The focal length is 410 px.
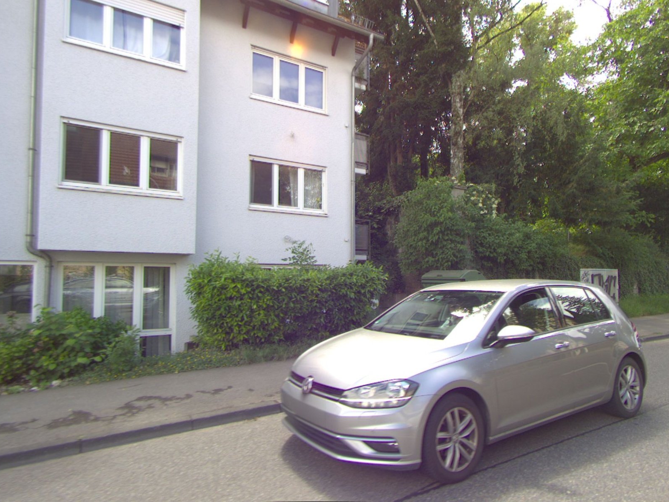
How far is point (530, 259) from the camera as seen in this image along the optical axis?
1369cm

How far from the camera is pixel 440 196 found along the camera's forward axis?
11.4 metres

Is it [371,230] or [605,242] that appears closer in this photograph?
[371,230]

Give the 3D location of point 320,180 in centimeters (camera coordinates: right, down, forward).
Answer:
(-39, -182, 1108)

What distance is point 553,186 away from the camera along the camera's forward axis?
47.1 ft

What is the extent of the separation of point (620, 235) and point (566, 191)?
317 inches

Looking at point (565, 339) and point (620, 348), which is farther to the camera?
point (620, 348)

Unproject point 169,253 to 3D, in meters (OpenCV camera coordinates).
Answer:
(-3.60, 0.05, 8.86)

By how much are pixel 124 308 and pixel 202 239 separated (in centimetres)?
216

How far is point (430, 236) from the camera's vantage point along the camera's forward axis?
36.5ft

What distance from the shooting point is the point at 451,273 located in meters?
10.2

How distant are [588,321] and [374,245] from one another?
439 inches

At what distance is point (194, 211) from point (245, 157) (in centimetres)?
176

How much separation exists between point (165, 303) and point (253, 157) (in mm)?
3905

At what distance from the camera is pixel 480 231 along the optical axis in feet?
39.7

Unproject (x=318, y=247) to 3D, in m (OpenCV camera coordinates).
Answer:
(-0.43, -0.08, 10.86)

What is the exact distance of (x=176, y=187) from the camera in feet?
28.1

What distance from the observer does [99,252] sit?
8136mm

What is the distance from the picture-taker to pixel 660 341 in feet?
29.7

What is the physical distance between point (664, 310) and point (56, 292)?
691 inches

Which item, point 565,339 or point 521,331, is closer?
point 521,331

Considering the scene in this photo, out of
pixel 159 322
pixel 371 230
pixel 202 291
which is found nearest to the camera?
pixel 202 291

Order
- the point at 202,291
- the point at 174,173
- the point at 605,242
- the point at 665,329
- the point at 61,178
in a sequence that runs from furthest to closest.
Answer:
the point at 605,242 > the point at 665,329 > the point at 174,173 > the point at 61,178 > the point at 202,291
